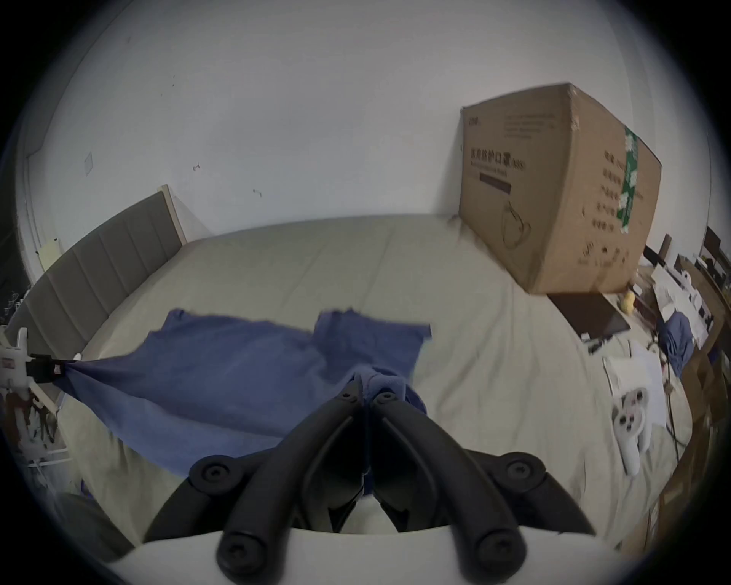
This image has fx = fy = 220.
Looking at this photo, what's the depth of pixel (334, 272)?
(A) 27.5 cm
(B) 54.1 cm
B
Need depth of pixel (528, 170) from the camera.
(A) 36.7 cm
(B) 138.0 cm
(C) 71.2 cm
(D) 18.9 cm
A
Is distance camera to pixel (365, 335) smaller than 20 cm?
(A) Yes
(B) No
B
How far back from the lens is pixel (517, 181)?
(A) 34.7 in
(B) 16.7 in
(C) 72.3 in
B
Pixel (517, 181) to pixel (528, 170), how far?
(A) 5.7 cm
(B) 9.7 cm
A
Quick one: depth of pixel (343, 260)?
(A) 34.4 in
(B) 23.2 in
B
